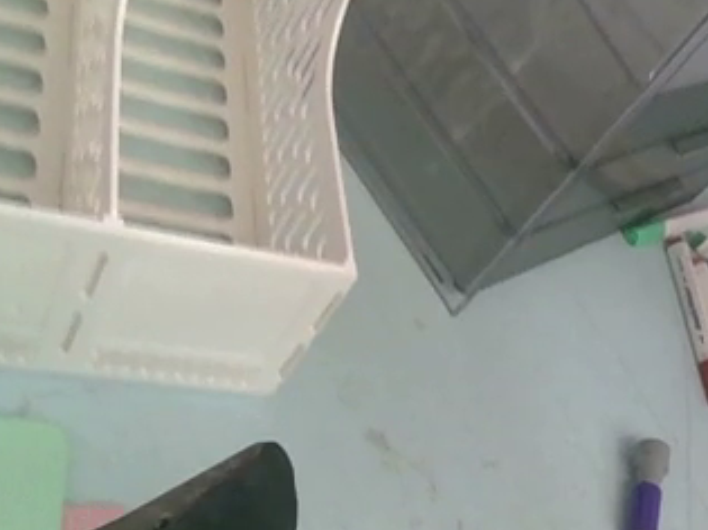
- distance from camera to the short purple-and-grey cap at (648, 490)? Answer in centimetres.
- Approx. 45.4 cm
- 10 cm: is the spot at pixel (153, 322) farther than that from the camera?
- Yes
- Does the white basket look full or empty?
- Empty, in the part that shows
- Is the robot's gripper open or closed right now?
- Can't tell from this view
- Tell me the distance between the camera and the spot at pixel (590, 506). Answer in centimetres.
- Approx. 45.1 cm
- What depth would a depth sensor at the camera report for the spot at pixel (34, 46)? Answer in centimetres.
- Approx. 46.6 cm
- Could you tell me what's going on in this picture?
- A pale blue surface holds a white slotted plastic basket, a see-through grey plastic container and a few marker-like items, with a dark gripper-like part poking in at the bottom.
